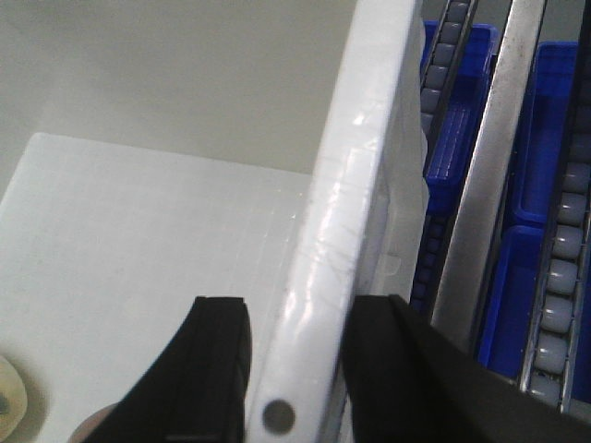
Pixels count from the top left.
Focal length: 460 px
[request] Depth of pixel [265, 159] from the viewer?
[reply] roughly 357 millimeters
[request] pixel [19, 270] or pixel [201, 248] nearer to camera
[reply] pixel [201, 248]
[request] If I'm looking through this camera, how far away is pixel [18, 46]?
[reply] roughly 306 millimeters
